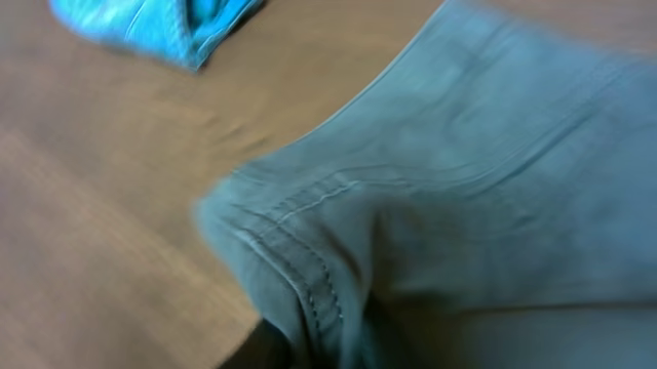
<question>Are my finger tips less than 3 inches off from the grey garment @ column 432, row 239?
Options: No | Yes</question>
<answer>No</answer>
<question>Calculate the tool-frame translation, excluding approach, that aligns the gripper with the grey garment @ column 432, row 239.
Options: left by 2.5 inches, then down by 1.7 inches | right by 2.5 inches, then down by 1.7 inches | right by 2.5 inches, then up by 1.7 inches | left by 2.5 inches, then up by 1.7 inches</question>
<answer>right by 2.5 inches, then down by 1.7 inches</answer>
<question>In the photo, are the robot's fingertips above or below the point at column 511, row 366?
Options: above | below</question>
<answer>above</answer>
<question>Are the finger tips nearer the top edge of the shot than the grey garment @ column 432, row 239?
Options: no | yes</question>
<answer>no</answer>
